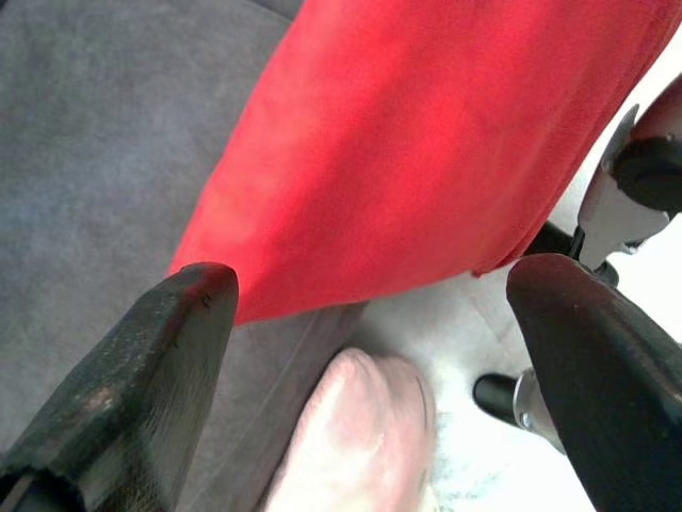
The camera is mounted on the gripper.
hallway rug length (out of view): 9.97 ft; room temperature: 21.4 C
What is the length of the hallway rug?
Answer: 9.97 ft
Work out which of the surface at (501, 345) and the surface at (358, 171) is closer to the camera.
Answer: the surface at (358, 171)
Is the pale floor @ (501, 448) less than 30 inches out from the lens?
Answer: yes
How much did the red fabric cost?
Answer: Can't tell from the photo.
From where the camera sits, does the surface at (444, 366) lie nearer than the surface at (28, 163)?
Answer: no
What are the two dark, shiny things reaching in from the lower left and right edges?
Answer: The gripper's fingers.
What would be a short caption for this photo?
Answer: Red cloth between dark gripper fingers
